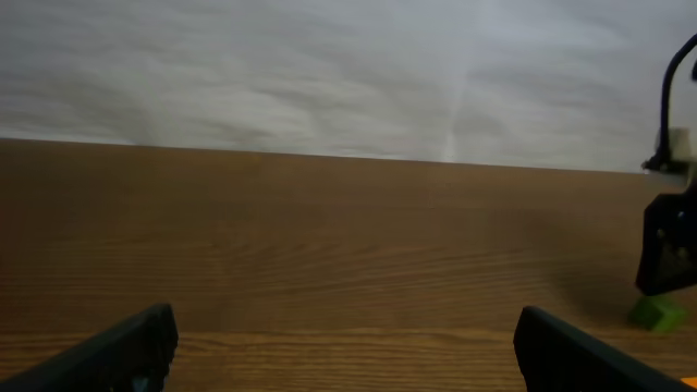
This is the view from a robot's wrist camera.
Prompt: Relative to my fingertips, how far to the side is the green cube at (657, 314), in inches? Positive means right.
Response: +11.6

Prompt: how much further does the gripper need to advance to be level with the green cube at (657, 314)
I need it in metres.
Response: 0.201

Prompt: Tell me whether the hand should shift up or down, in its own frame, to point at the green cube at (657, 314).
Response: down

